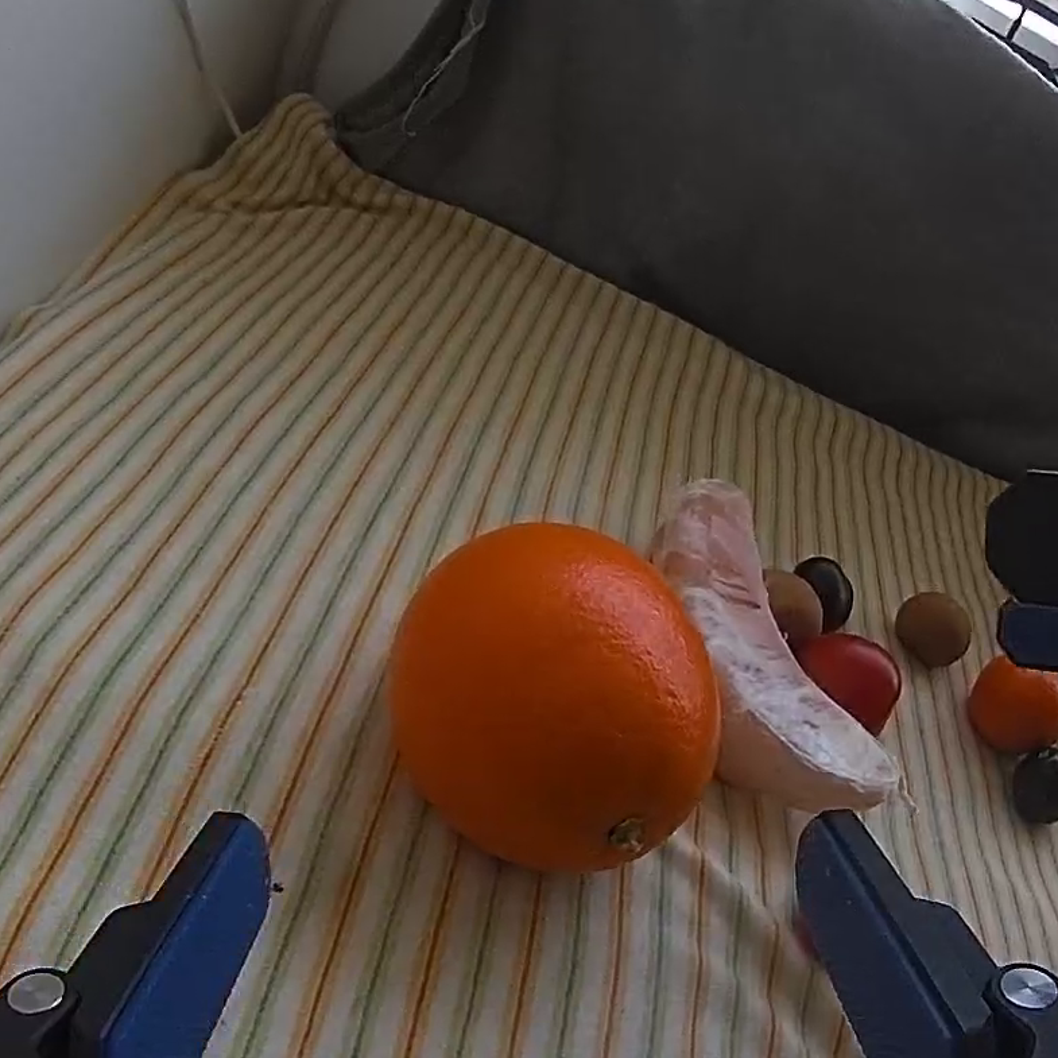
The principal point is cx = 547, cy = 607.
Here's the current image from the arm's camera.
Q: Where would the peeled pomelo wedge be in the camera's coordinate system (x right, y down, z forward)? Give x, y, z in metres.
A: (0.059, 0.033, 0.187)
